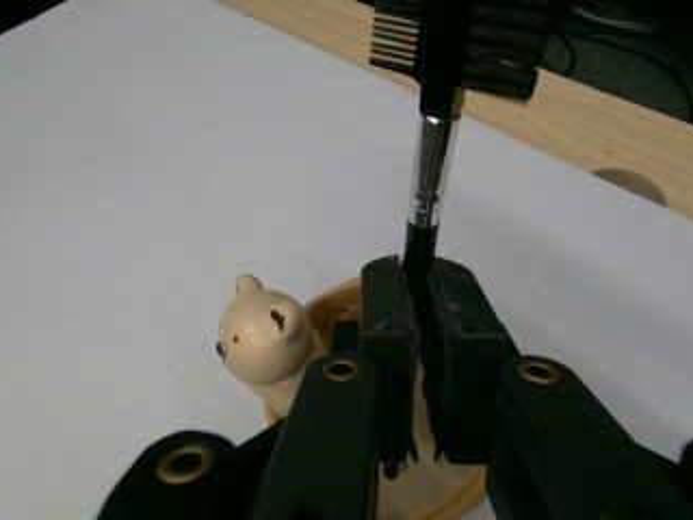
Operator: which is nearer, the small black brush at (427, 204) or point (161, 102)
Robot: The closer one is the small black brush at (427, 204).
Operator: How much farther off is point (258, 191) than point (100, 367)?
Robot: It's 5.4 cm farther away.
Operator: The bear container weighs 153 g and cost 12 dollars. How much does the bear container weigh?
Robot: The bear container weighs 153 g.
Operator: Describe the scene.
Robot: A black robotic gripper holds a slim black tool with a silver section and a comb-like head. Below it is a tan container with a small bear figure at its side, resting on a white surface. A light wood edge and some dark cables show in the background.
Operator: What's the distance to point (79, 447) from the camera position?
Robot: The camera is 22.2 cm from point (79, 447).
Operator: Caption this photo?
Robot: Gripper holding a comb-headed brush
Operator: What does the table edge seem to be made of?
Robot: It seems to be made of light-coloured wood.
